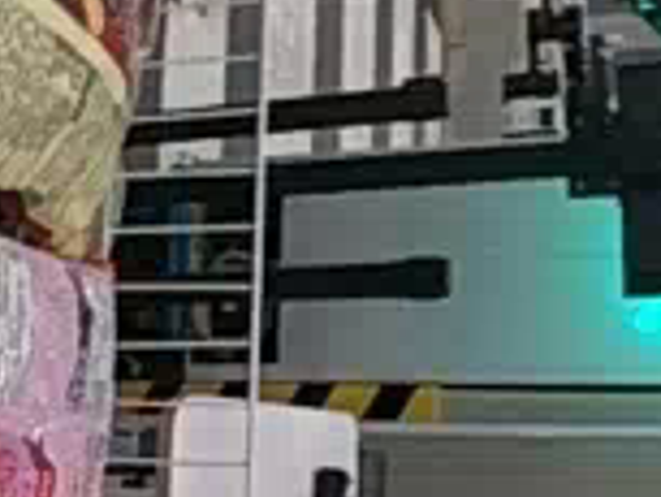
what depth is pixel (174, 434) at
No need to be exact.

around 84 cm

Looking at this photo, what's the depth of pixel (408, 399)? No need to be exact.

around 205 cm

Checking: how far is pixel (399, 235) from my camera right now? No need to be exact.

around 217 cm

How far off is pixel (399, 235) from pixel (88, 326)? No need to be exact.

around 183 cm

Using depth, how far is pixel (408, 399) from pixel (606, 347)? No need to be exact.

around 43 cm

How far from the camera would you say pixel (606, 347) is? No need to be exact.

around 199 cm

